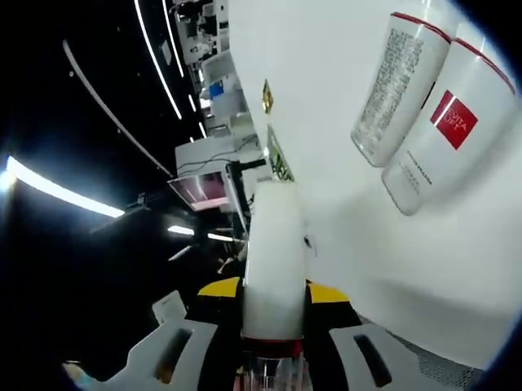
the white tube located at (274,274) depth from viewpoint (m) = 0.094
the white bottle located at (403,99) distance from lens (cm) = 4.3
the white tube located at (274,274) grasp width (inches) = 1.4
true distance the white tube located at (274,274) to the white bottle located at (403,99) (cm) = 10.8
